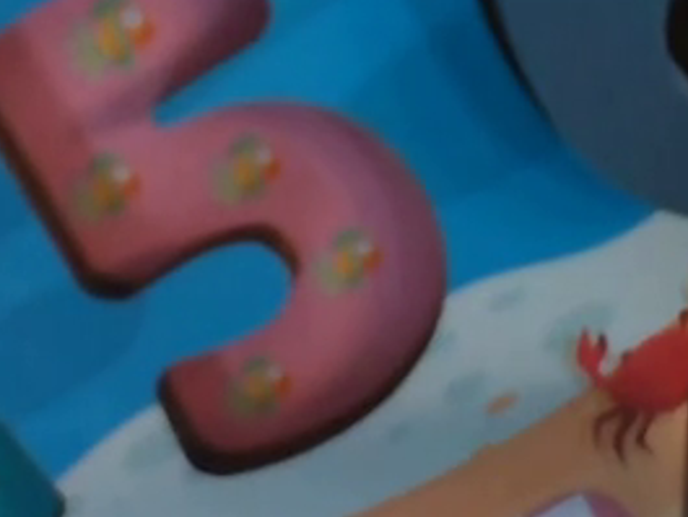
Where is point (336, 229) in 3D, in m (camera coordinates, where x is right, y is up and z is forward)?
(-0.001, 0.002, 0.111)

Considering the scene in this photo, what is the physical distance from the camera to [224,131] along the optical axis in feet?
0.357

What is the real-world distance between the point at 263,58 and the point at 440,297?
2.2 centimetres

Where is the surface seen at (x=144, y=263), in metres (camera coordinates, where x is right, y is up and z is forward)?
(-0.014, 0.000, 0.113)

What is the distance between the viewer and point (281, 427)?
119mm

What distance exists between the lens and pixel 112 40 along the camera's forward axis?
106 millimetres

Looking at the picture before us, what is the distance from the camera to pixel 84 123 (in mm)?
109

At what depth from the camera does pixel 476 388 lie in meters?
0.117

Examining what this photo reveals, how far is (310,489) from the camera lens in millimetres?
121

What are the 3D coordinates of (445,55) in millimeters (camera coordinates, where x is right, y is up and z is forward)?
(7, 14, 105)

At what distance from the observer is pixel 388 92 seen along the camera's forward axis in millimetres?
106

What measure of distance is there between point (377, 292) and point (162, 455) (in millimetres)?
21

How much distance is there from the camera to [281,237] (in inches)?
4.41

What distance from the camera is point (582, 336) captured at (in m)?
0.114

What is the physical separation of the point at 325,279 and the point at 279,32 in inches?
0.74

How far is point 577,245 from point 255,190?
0.023 metres
